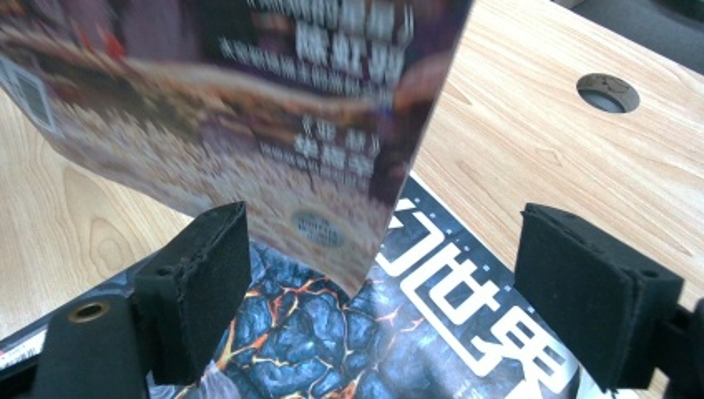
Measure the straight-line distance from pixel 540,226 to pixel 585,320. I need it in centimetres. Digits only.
2.2
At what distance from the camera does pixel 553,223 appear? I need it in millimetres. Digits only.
82
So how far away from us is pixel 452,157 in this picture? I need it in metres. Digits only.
0.266
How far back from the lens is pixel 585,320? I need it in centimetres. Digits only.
7.2
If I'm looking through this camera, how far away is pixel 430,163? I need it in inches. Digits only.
10.3
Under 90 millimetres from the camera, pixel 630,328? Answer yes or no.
yes
